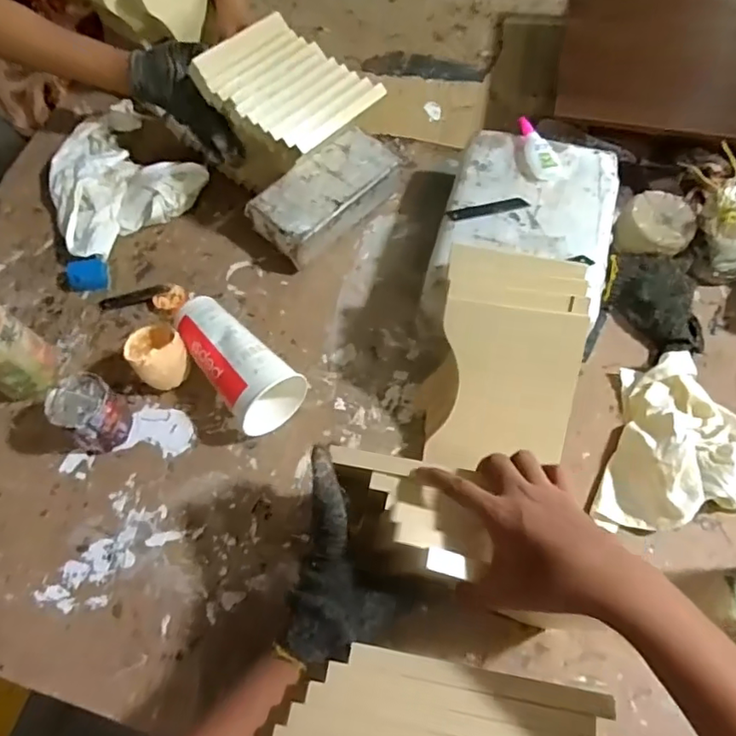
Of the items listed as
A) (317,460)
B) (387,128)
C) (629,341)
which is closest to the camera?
(317,460)

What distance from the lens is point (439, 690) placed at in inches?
16.27

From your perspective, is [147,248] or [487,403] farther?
[147,248]

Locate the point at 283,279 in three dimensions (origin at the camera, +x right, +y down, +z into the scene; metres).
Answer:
(-0.113, -0.117, 0.752)

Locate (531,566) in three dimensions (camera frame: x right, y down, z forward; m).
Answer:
(0.103, 0.124, 0.354)

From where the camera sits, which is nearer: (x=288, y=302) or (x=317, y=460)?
(x=317, y=460)

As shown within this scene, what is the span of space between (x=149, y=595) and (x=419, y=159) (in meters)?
0.68

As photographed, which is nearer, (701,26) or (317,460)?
(317,460)

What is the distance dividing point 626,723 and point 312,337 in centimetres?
51.2

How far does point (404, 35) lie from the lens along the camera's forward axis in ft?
3.18

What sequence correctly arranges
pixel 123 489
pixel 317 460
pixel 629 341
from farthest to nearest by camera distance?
pixel 629 341
pixel 123 489
pixel 317 460

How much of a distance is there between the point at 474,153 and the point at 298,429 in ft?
1.37

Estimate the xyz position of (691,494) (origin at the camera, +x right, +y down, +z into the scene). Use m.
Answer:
(0.325, 0.127, 0.569)

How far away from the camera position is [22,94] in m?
0.87

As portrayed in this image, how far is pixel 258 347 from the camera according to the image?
0.63 meters

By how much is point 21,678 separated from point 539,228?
2.338 feet

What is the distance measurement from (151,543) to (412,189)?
0.58 metres

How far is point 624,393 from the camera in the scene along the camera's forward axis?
2.182 feet

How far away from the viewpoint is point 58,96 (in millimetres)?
873

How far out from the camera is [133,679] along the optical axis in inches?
21.11

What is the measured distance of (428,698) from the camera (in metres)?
0.41

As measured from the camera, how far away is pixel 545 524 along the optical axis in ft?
1.22

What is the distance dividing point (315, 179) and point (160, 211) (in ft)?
0.70
